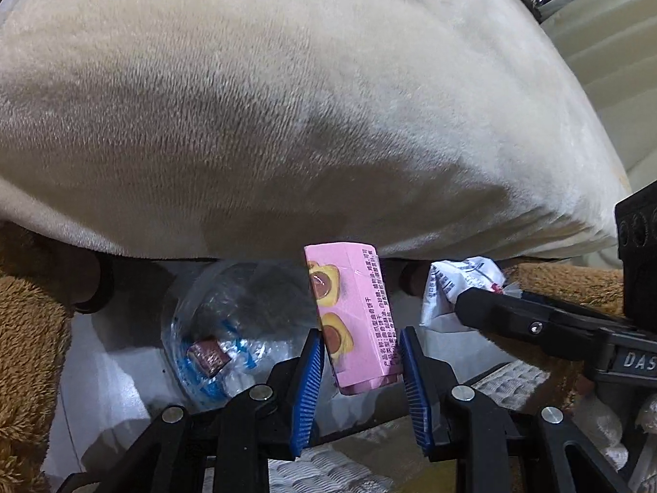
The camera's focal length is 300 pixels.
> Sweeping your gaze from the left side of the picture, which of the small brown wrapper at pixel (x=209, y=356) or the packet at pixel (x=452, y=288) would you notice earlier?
the small brown wrapper
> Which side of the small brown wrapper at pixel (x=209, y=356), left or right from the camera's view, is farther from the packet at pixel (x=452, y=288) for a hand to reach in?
left
